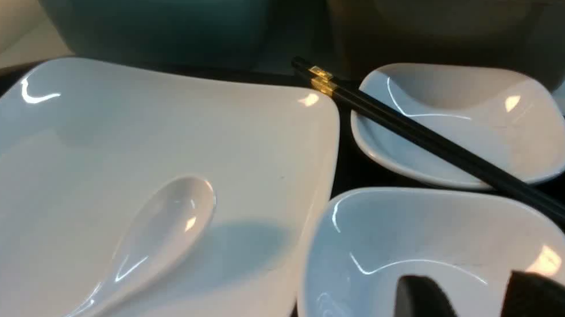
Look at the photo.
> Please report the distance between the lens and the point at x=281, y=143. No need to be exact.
34 cm
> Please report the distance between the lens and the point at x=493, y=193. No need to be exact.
29 cm
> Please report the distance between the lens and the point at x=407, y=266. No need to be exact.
27 cm
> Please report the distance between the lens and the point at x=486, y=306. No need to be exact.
25 cm
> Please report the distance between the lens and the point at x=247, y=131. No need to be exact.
35 cm
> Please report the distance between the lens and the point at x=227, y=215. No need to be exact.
30 cm
